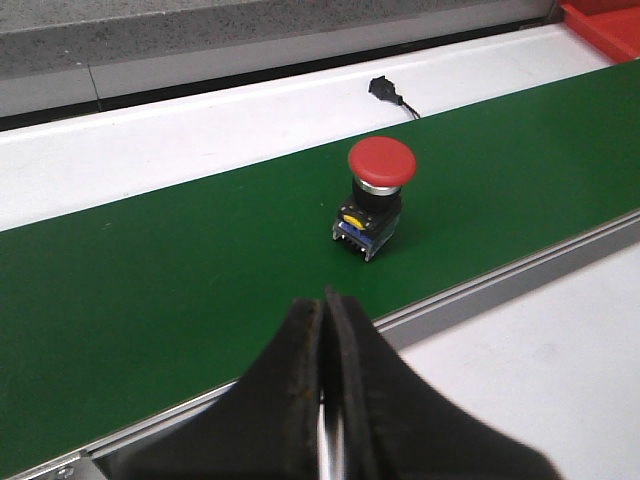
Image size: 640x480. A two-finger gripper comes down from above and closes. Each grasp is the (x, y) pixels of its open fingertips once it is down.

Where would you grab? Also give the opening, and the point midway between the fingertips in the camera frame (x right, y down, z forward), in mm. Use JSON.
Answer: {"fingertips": [[324, 183], [423, 207]], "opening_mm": 60, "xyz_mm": [31, -14, 291]}

